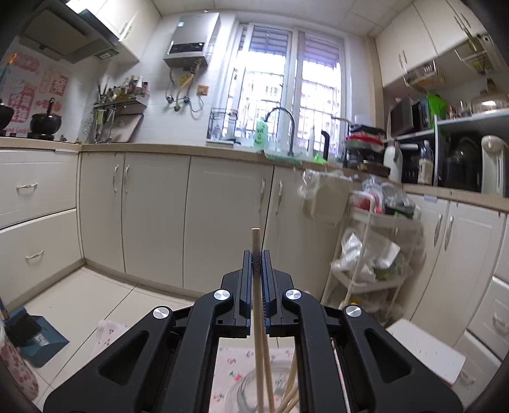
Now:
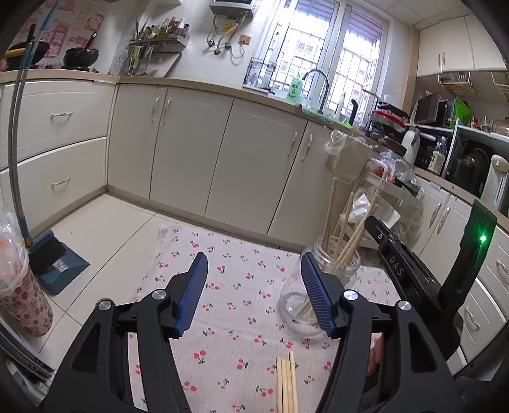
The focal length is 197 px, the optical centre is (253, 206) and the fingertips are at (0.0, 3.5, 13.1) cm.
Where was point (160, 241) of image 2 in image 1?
[98, 341]
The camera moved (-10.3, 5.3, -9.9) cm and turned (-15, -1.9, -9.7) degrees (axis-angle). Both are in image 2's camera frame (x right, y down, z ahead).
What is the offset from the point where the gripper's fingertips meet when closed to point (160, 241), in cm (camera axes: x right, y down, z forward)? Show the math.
Same point in image 1: (98, 341)
Lens distortion: too large to triangulate
Depth by eye ≈ 32.3 cm
Right of the camera ≈ -16.7 cm
Down from the camera ≈ 6.3 cm
From the fingertips = (right, down, depth) - fingertips = (-16.7, 6.3, 32.3) - (0.0, 3.5, 13.1) = (-16.7, 2.8, 19.2) cm
Between the fingers? no
